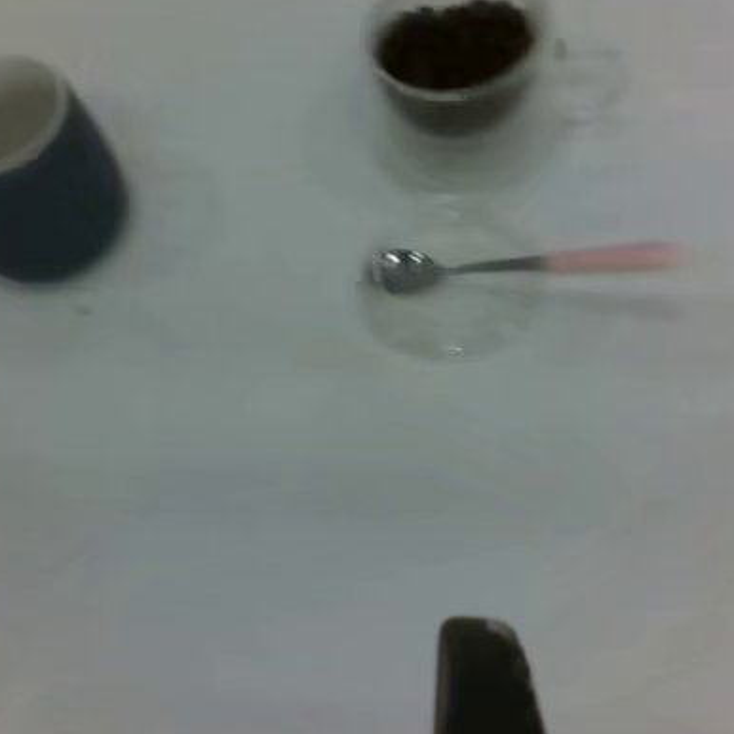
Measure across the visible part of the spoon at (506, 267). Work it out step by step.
Physical size ≈ 14.5 cm
Opposite edges: (367, 271), (675, 264)
Size in pixels = sqrt((675 - 367)^2 + (271 - 264)^2) = 308 px
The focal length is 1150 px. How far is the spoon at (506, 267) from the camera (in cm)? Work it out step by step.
Depth = focal length * physical size / size in pixels = 1150 * 14.5 / 308 = 54.1 cm
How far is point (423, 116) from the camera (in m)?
0.553
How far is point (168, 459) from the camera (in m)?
0.549
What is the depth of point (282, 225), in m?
0.603
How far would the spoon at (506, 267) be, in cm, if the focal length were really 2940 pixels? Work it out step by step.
Depth = focal length * physical size / size in pixels = 2940 * 14.5 / 308 = 138.4 cm
